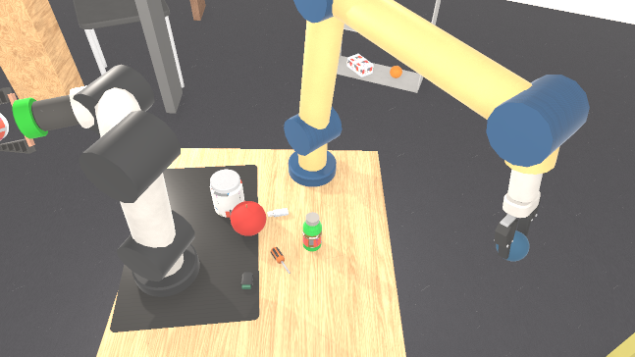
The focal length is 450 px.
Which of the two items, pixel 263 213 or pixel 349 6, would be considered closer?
pixel 349 6

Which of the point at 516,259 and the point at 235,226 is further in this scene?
the point at 235,226

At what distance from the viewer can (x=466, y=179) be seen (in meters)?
2.25

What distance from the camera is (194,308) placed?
3.094ft

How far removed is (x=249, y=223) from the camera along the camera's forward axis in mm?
1028

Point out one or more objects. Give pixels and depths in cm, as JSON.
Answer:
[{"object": "jar", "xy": [226, 191], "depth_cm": 105.1}, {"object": "bottle", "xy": [312, 231], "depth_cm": 100.0}]

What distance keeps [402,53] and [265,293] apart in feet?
1.85

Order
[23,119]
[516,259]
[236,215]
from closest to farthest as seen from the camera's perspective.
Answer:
[516,259] < [23,119] < [236,215]

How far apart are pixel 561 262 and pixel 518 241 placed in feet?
4.43

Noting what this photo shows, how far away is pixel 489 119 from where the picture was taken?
64.5 centimetres

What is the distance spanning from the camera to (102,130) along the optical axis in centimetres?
78.6

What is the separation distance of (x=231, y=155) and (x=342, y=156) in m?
0.31

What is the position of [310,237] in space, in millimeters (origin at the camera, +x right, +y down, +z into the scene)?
(-15, 134, 1013)

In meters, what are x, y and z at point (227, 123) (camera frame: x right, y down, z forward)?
(-0.492, -0.300, 2.520)

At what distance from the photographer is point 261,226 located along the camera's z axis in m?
1.05

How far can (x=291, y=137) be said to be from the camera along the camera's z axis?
113.1 centimetres

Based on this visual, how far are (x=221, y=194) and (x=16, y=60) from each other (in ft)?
5.82

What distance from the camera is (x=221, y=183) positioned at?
105.8cm
